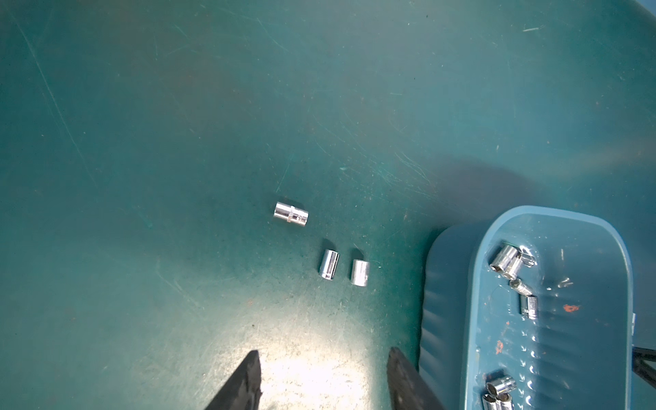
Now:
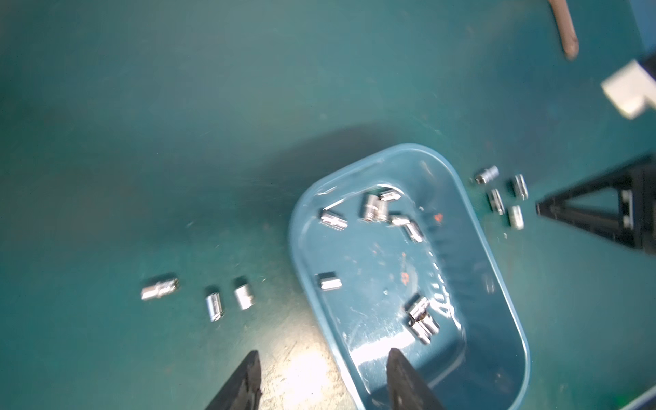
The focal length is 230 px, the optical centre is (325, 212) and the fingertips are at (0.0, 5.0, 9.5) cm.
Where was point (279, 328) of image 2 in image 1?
[370, 325]
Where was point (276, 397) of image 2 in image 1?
[333, 396]
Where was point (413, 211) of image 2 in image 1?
[536, 286]
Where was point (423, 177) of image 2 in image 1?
[580, 260]
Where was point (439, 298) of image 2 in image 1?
[520, 387]
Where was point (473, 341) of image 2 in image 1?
out of view
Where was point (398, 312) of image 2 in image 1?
[476, 378]
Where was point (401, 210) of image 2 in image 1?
[524, 279]
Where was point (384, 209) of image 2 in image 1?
[515, 269]
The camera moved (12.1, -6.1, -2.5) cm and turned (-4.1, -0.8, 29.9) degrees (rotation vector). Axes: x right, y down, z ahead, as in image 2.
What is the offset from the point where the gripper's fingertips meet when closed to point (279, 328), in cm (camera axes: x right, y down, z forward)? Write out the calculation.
Same point in image 1: (370, 325)
Lens distortion: small
Without the rotation = (370, 325) rotated by (4.1, 0.8, -29.9) degrees = (417, 269)
Parallax in x = 417 − 279 = 138 px
Pixels from centre = 417 − 325 = 92 px
Depth = (focal length × move right − pixels from centre × move ahead) / parallax = (230 × 12.1 − 92 × (-2.5)) / 138 = (2783 − (-230)) / 138 = 3013 / 138 = 21.8 cm
Right of the camera ≈ -4.3 cm
Down from the camera ≈ 10.2 cm
From the fingertips = (right, down, depth) − fingertips = (-4.3, 10.2, 21.8) − (0.0, 5.0, 9.5) = (-4.3, 5.2, 12.3) cm
Between the fingers? no
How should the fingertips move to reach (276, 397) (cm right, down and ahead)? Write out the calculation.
Same point in image 1: (333, 396)
Lens distortion: small
Without the rotation = (333, 396) rotated by (4.1, 0.8, -29.9) degrees = (418, 344)
Parallax in x = 418 − 276 = 142 px
Pixels from centre = 418 − 325 = 93 px
Depth = (focal length × move right − pixels from centre × move ahead) / parallax = (230 × 12.1 − 93 × (-2.5)) / 142 = (2783 − (-232.5)) / 142 = 3015.5 / 142 = 21.2 cm
Right of the camera ≈ -4.5 cm
Down from the camera ≈ 16.0 cm
From the fingertips = (right, down, depth) − fingertips = (-4.5, 16.0, 21.2) − (0.0, 5.0, 9.5) = (-4.5, 11.0, 11.7) cm
Between the fingers? no
